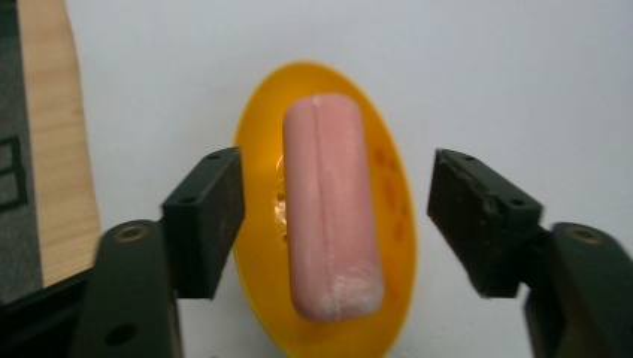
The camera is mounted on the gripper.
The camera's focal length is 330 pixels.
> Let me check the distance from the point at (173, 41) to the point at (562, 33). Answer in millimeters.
I'd say 275 mm.
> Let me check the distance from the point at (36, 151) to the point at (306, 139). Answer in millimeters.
I'd say 184 mm.
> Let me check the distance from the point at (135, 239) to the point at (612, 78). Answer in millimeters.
I'd say 304 mm.
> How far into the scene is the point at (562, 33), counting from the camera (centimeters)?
Approximately 23.6 cm.
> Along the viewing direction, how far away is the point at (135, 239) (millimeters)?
It's about 69 mm away.
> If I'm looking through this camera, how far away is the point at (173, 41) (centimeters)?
I'd estimate 20.9 cm.
